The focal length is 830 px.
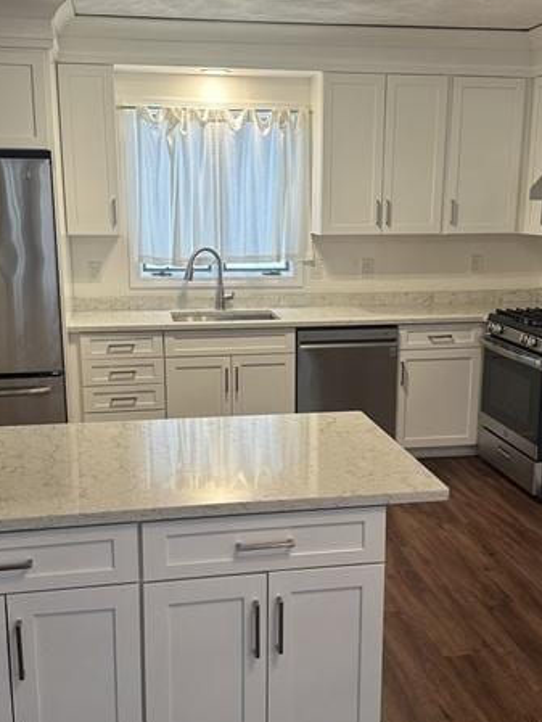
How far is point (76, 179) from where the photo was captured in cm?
473

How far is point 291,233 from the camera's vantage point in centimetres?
537

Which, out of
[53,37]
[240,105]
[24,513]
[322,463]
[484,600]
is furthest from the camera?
[240,105]

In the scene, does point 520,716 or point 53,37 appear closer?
point 520,716

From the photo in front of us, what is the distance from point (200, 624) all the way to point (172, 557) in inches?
7.5

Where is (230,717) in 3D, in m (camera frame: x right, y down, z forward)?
(-0.10, 0.89, 2.05)

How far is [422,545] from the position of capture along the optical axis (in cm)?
389

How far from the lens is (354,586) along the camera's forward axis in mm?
2056

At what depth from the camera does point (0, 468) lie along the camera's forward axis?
218 centimetres

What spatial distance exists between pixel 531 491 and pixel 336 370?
4.18 feet

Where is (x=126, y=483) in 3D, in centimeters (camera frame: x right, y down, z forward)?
(-36, 30, 206)

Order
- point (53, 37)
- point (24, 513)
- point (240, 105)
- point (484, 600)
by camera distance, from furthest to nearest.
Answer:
point (240, 105) > point (53, 37) > point (484, 600) > point (24, 513)

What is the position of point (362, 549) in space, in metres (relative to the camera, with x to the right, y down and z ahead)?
(0.23, 0.47, 2.04)

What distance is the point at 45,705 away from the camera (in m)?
1.96

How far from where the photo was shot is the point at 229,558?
6.48ft

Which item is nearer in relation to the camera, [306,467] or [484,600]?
[306,467]

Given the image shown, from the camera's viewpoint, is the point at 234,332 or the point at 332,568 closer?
the point at 332,568

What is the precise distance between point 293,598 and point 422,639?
120 centimetres

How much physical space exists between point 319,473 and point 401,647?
118cm

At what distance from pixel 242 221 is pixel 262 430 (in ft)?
9.82

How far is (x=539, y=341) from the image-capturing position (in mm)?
4302

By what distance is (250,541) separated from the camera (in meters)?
1.97

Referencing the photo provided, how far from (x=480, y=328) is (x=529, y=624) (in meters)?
2.25
